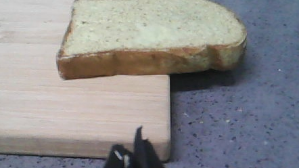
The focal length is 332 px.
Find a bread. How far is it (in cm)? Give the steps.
Pixel: (151, 34)
Edges: (63, 39), (245, 30)
Size in pixels = √((245 − 63)² + (39 − 30)²) = 182 px
True size ≈ 14.0 cm
Depth = focal length × true size / size in pixels = 332 × 14.0 / 182 = 25.5 cm
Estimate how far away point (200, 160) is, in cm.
19.0
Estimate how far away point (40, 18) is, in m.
0.330
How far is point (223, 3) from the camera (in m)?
0.399
